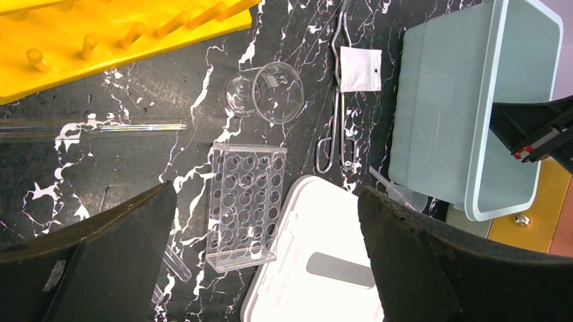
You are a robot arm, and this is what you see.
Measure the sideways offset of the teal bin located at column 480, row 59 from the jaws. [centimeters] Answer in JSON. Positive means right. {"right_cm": 25.7}
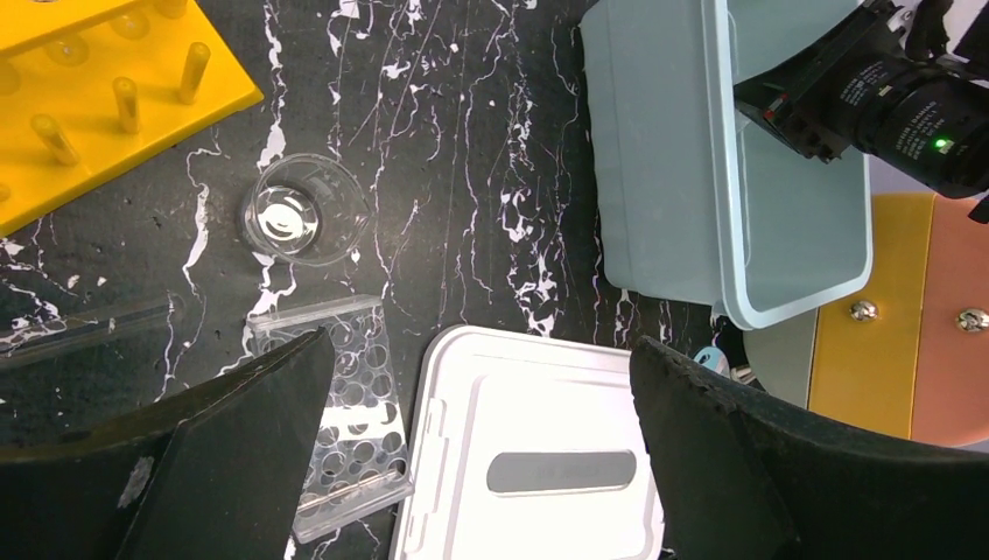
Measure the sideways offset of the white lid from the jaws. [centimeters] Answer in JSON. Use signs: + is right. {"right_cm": 3.8}
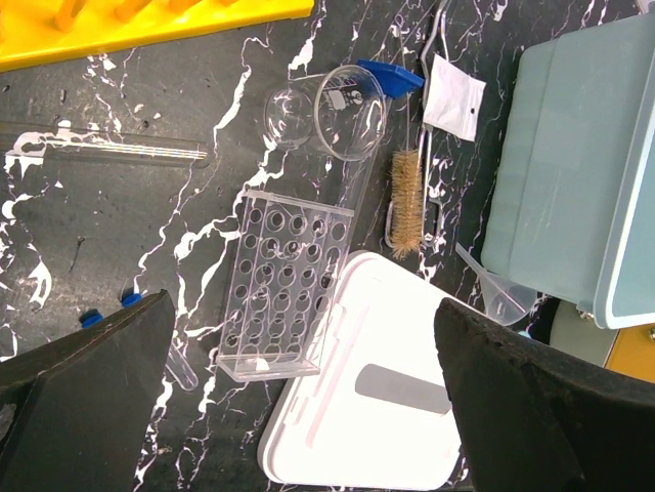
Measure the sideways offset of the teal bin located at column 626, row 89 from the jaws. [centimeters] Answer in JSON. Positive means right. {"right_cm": 27.3}
